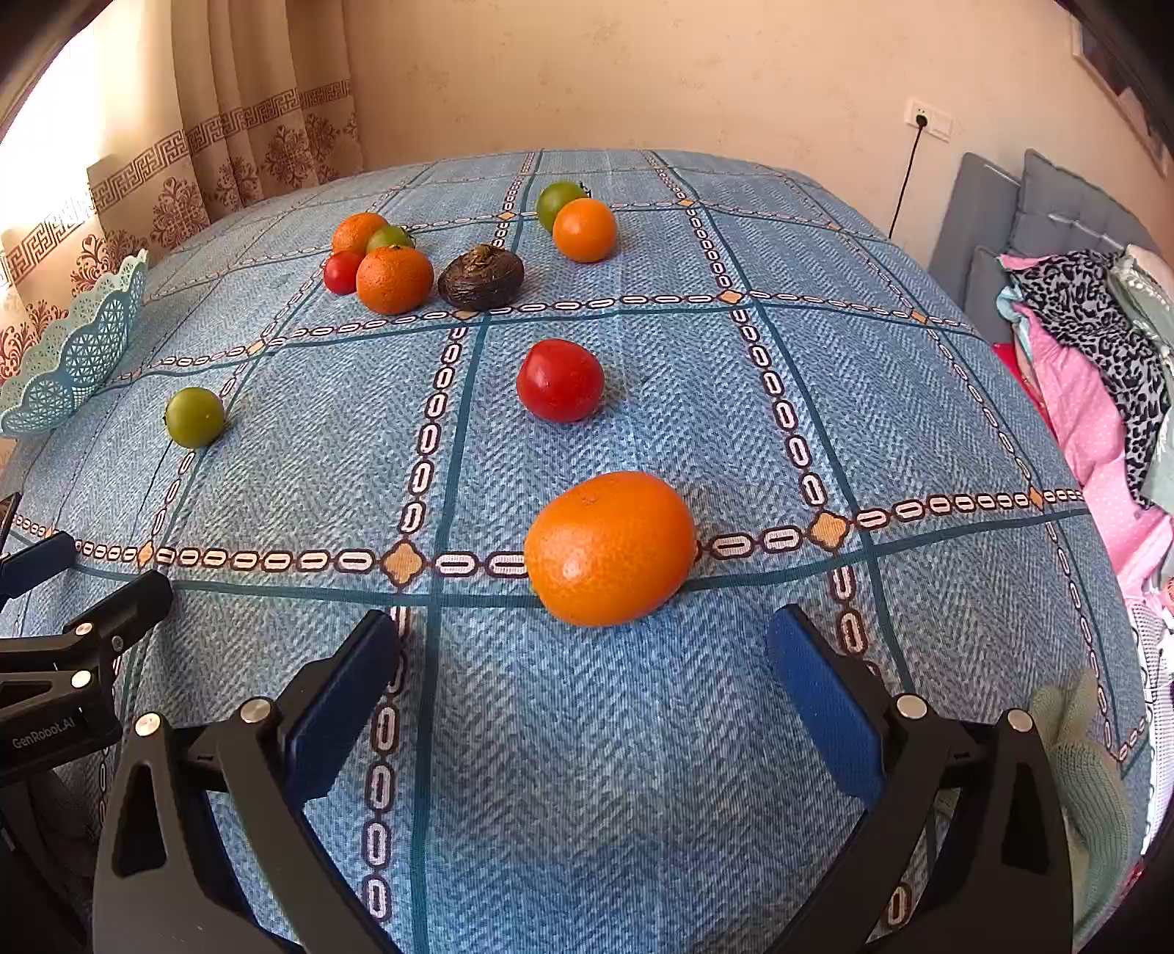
Estimate the true distance between the orange at (609, 548) and the red tomato at (560, 379). (in centimetres) A rough figure will do. Answer in a sentence.
Taking depth into account, the orange at (609, 548) and the red tomato at (560, 379) are 7 cm apart.
Between the orange at (609, 548) and the green tomato at (556, 194), what's closest to the camera? Answer in a sentence.
Of the orange at (609, 548) and the green tomato at (556, 194), nearest the camera position is the orange.
What's the orange at (609, 548)'s width in centimetres? A rough figure will do. Answer in a sentence.
The orange at (609, 548) is roughly 4 cm across.
how wide the red tomato at (560, 379) is in centimetres? A rough figure will do. Answer in a sentence.
From the image, the width of the red tomato at (560, 379) is estimated at 3 cm.
